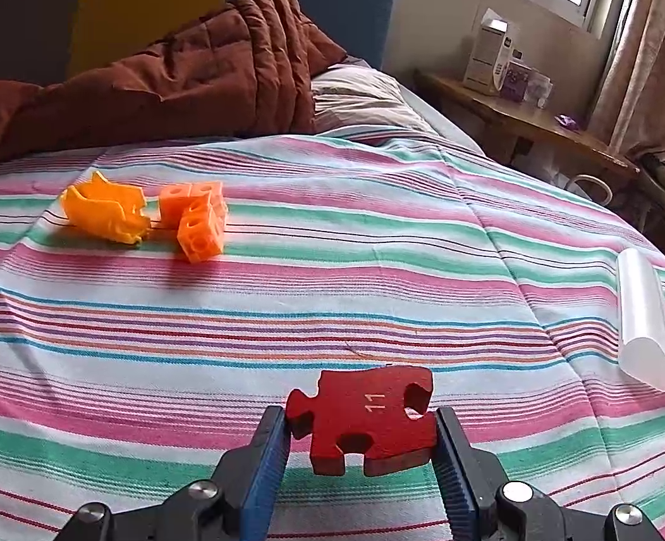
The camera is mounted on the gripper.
Q: Is the brown quilt near <170, 74> in excess of 0.2 meters from the lens? Format: JSON
A: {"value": true}
Q: Depth to the white half-round bar near <645, 319>, please. Give it in m. Format: JSON
A: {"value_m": 0.195}
Q: How far are the brown quilt near <170, 74> and the spot at <315, 497> from each other (m)? Format: JSON
A: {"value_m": 0.393}
Q: Out of the spot at <482, 536> and the spot at <562, 95>, which is closer in? Format: JSON
A: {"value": "spot at <482, 536>"}
Q: the depth at the spot at <359, 360> (m)? Format: JSON
A: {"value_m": 0.167}
Q: Is it the spot at <572, 23> or the spot at <581, 502> that's closer to the camera? Format: JSON
A: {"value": "spot at <581, 502>"}
Q: Please tell me the depth of the spot at <315, 497> as seen from the camera. Give it in m. Format: JSON
A: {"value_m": 0.114}
Q: What's the depth of the spot at <249, 477> in this frame (m)? Format: JSON
A: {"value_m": 0.079}
